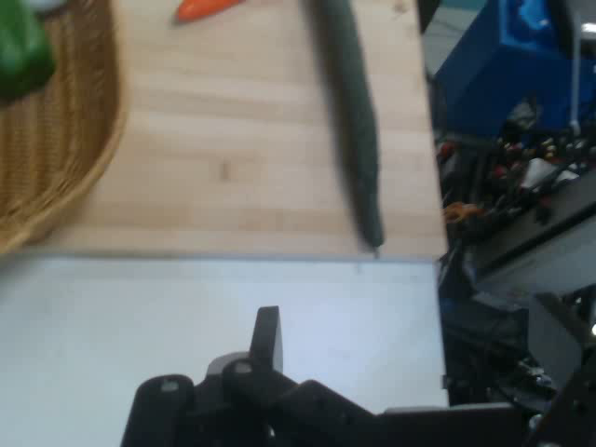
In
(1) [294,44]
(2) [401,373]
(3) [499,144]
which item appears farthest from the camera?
(3) [499,144]

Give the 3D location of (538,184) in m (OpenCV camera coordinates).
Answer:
(0.359, -0.057, 0.850)

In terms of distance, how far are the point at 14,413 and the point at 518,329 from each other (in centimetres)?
78.5

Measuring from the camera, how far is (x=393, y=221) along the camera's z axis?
0.568 meters

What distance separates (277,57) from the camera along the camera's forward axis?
61.0 centimetres

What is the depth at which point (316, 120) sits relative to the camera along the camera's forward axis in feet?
1.947

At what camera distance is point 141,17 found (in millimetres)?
591

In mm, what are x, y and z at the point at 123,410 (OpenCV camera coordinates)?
(-143, 153, 464)

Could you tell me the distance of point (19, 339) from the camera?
463 millimetres

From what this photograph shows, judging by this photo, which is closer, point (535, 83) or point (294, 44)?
point (294, 44)

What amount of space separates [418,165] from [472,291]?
1.388 ft

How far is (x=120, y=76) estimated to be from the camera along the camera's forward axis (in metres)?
0.469

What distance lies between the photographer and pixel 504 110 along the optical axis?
1.241 m

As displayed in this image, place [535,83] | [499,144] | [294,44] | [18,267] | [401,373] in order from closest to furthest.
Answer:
[18,267] → [401,373] → [294,44] → [499,144] → [535,83]

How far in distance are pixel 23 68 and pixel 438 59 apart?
1.121m

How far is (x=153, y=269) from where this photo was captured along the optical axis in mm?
508

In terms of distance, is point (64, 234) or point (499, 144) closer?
point (64, 234)

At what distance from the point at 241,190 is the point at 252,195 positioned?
12mm

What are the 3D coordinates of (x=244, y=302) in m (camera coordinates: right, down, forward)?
(-0.050, 0.073, 0.519)

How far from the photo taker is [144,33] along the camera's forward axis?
585 millimetres

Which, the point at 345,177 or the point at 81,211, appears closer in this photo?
the point at 81,211

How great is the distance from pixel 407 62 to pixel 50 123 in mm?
384

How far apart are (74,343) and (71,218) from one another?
108 mm
